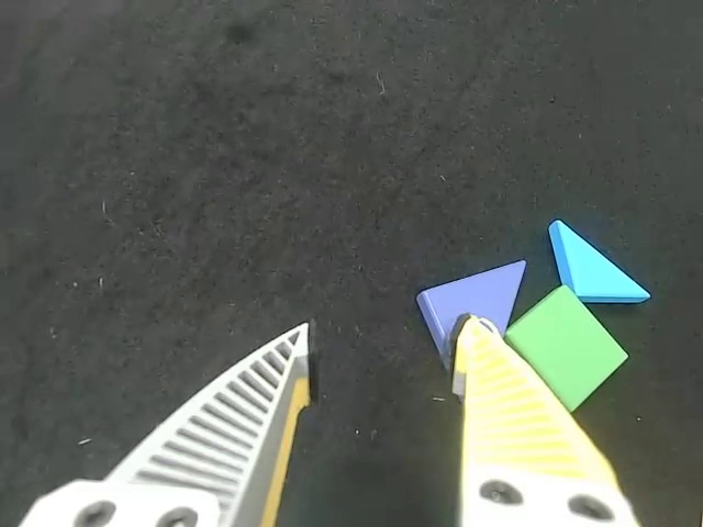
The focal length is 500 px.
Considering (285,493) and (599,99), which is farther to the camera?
(599,99)

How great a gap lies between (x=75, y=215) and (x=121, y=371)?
0.060 m

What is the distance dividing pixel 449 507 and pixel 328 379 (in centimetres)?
5.7

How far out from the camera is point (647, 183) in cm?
23.3

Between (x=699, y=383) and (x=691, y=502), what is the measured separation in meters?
0.045

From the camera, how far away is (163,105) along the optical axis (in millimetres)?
206

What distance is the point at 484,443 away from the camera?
0.094m

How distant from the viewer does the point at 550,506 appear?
73mm

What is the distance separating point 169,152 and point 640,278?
201mm

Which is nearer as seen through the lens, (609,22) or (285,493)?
(285,493)

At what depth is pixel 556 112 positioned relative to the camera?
0.242 metres

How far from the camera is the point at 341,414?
0.558 feet

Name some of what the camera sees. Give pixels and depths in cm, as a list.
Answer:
- green square (566, 344): 18.4 cm
- purple triangle (478, 303): 18.4 cm

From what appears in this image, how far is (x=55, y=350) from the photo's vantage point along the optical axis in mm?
163

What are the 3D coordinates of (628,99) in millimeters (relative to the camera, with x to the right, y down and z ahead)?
(146, -80, 253)

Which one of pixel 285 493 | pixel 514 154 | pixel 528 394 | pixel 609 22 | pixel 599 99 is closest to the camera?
pixel 528 394

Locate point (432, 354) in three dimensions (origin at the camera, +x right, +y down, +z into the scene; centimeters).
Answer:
(3.4, 3.6, 18.4)

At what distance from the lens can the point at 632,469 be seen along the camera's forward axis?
179 mm
